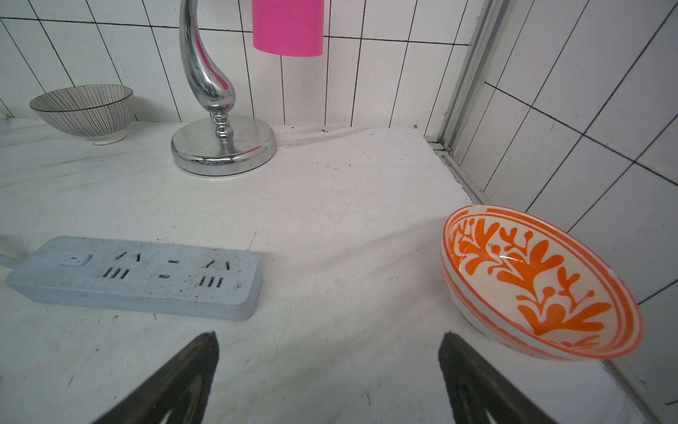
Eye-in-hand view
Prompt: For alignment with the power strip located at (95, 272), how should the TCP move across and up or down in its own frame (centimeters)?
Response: It's 18.0 centimeters left and 3.3 centimeters down.

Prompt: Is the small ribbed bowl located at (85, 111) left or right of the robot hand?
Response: Left, that's it.

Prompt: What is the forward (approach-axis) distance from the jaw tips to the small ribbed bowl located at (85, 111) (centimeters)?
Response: 26.9 centimeters or so.

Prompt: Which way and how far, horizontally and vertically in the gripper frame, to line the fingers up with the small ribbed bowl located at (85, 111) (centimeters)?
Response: Go 32.5 centimeters left and 5.8 centimeters up.

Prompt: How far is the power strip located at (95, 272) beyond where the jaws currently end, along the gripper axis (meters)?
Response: That'd be 0.078 meters.

